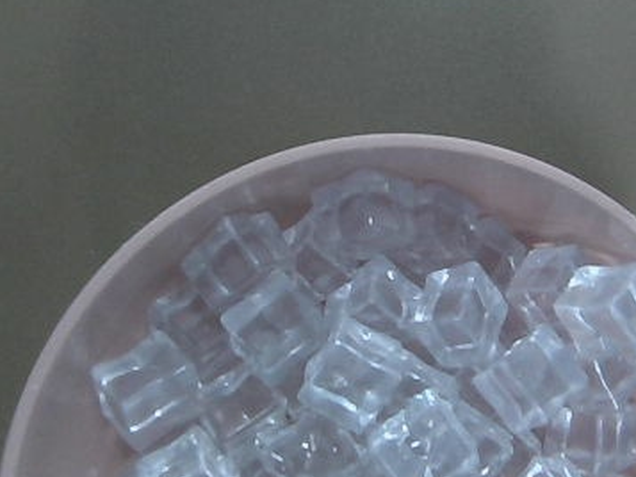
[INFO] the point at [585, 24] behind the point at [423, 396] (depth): 65 millimetres
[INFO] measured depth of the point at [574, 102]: 304 millimetres
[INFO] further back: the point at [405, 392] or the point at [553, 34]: the point at [553, 34]
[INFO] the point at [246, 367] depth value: 248 millimetres
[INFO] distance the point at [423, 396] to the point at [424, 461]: 19 millimetres
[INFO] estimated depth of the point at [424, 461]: 237 millimetres
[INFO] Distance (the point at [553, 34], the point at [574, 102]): 27 millimetres
